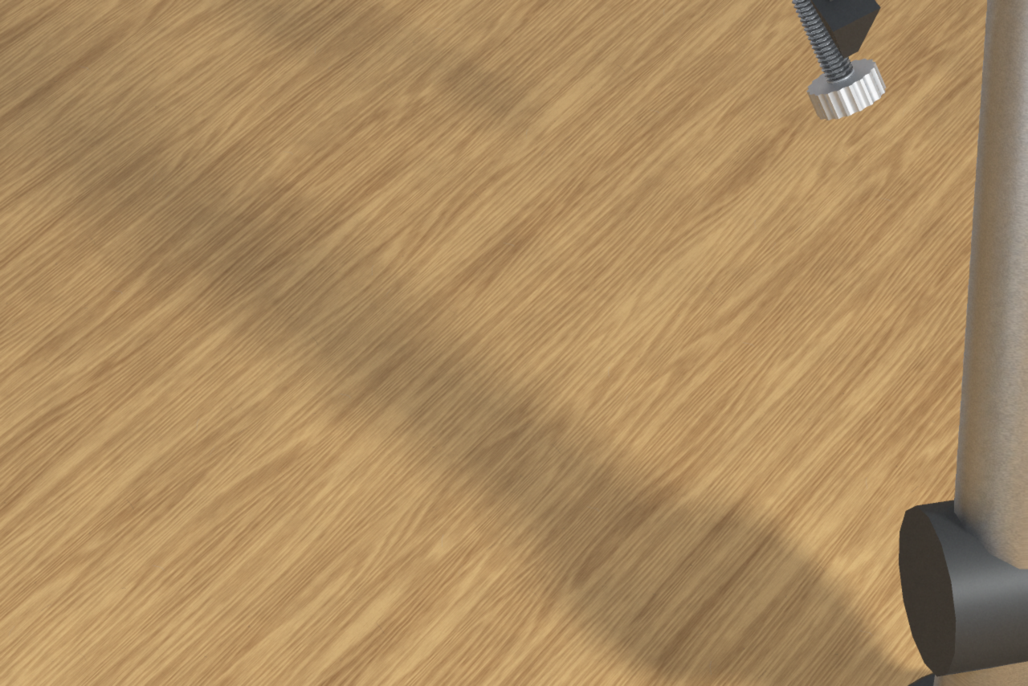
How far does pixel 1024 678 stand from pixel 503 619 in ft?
1.169

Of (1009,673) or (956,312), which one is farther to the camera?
(956,312)

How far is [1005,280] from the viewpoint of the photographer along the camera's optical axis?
146.5 centimetres

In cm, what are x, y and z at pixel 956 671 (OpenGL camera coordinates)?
(24.2, -17.9, -157.2)

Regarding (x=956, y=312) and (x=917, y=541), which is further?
(x=956, y=312)

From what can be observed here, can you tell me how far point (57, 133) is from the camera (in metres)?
2.200

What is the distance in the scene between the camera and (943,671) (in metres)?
1.580

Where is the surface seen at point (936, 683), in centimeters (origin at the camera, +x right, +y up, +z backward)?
(24.2, -19.5, -164.9)

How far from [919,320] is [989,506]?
506mm

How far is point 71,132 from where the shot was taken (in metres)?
2.200

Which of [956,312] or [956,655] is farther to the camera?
[956,312]

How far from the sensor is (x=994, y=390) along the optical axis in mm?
1501

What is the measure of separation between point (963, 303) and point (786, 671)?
39.0cm

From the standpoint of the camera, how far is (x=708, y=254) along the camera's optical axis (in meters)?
2.089

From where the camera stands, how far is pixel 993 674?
5.247 ft

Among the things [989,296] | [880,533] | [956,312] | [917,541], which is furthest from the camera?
[956,312]

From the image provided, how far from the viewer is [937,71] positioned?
7.440 ft

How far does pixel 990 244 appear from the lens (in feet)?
4.797

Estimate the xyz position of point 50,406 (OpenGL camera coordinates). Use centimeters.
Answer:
(-31.5, -4.3, -195.8)

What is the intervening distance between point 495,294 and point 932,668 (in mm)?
560

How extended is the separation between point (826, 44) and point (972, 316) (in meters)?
0.399

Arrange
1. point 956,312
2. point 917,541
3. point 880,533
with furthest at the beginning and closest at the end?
point 956,312 > point 880,533 > point 917,541

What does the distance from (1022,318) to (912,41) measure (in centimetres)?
86.3
